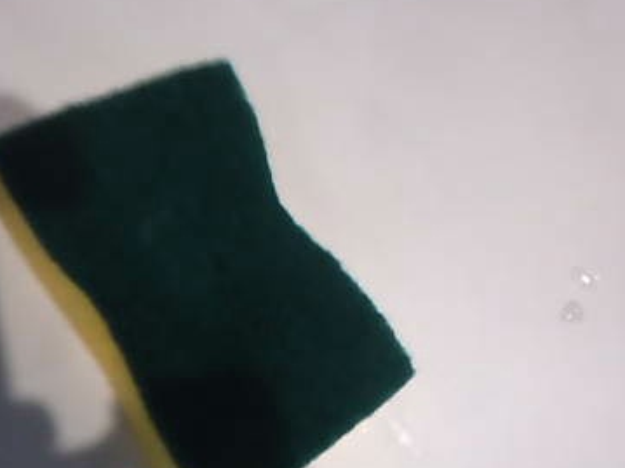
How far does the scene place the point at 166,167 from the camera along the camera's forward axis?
0.203 m

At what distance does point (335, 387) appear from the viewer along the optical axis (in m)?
0.197

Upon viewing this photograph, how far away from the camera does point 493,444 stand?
25.2cm

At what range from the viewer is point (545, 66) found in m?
0.326

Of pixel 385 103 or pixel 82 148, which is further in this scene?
pixel 385 103

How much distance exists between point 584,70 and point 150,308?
0.229 meters

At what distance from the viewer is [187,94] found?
0.214 m

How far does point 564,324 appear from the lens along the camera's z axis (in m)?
0.284

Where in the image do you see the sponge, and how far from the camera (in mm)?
(206, 284), 196 mm

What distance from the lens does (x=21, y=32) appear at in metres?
0.226

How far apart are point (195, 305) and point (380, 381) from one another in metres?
0.052

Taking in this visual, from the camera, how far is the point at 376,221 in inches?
10.25

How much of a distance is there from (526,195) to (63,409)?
7.23 inches

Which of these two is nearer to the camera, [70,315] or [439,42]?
[70,315]

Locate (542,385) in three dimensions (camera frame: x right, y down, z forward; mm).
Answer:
(80, 53, 269)

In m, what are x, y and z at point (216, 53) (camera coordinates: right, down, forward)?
(-0.030, -0.056, 0.254)

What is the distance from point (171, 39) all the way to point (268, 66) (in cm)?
3.2
